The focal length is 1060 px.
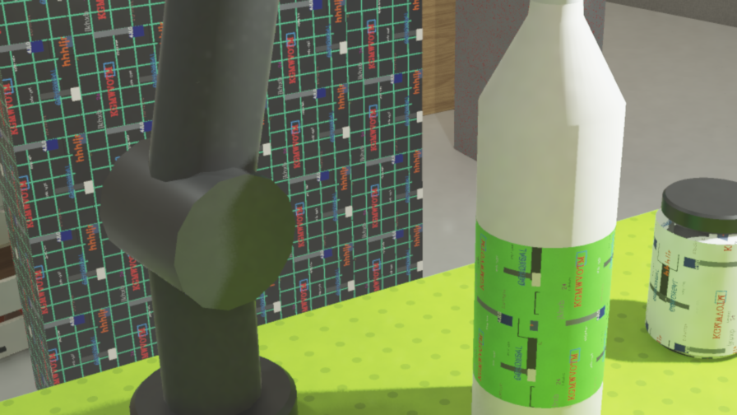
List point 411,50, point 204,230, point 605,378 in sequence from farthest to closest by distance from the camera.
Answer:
point 411,50
point 605,378
point 204,230

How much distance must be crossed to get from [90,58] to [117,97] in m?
0.08

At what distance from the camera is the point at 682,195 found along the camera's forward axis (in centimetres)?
78.8

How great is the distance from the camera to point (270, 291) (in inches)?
78.59

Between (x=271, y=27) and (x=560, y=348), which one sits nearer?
(x=271, y=27)

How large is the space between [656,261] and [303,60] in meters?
1.15

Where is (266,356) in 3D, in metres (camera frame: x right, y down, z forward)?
(-0.079, 0.115, 0.821)

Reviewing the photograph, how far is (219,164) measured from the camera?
0.62 m

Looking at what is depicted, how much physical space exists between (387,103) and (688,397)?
1.28m

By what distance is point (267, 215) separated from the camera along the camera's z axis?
63.9cm

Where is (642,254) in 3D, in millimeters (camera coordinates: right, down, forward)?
(250, 43, 964)

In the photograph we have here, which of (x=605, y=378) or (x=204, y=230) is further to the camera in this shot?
(x=605, y=378)

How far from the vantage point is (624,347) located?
821 mm

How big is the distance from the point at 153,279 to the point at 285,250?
0.279ft

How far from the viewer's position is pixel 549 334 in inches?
25.97

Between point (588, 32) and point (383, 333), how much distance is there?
0.33 metres

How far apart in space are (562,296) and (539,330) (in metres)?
0.03

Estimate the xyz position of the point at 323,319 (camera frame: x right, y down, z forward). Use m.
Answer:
(-0.037, 0.092, 0.870)

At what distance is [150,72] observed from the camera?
1.73 meters

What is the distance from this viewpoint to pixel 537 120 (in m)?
0.61

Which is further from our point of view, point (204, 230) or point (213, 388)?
point (213, 388)

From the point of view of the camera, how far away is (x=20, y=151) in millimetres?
1667

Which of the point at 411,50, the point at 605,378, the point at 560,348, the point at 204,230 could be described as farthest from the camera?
the point at 411,50
